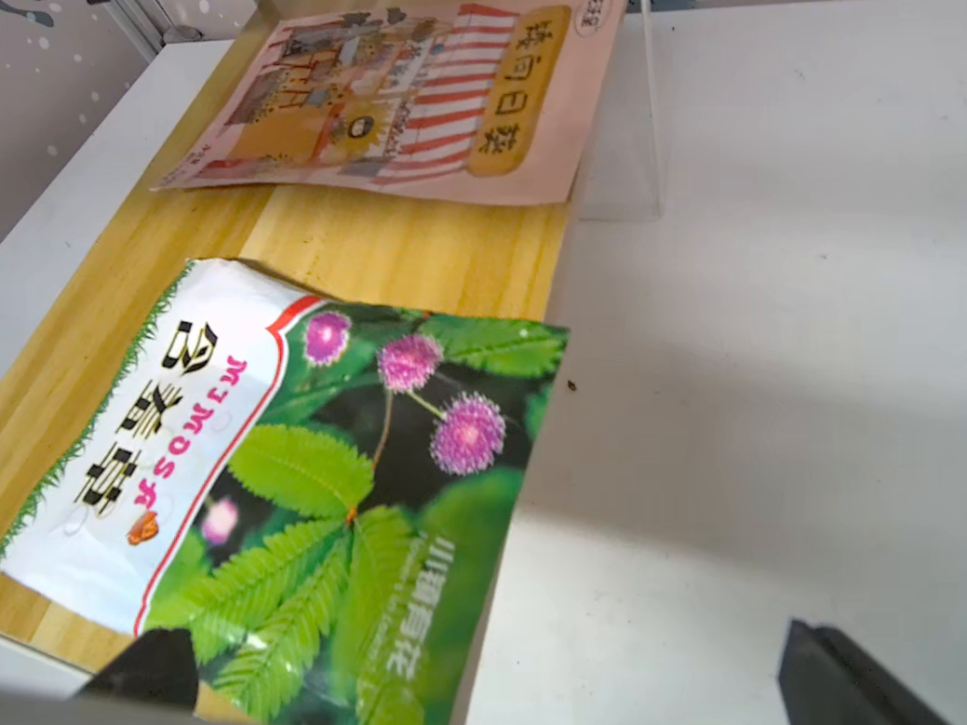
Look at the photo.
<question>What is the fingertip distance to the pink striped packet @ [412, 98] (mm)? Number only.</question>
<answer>195</answer>
